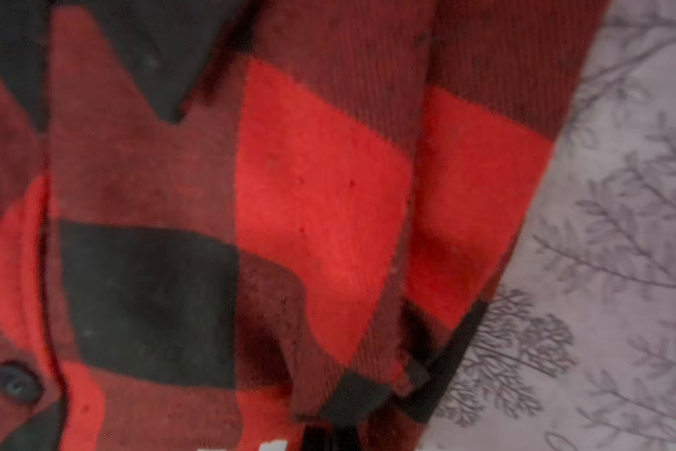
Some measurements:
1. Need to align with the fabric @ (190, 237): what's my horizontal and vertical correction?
left 34 millimeters; up 56 millimeters
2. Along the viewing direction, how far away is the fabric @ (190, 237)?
74 millimeters
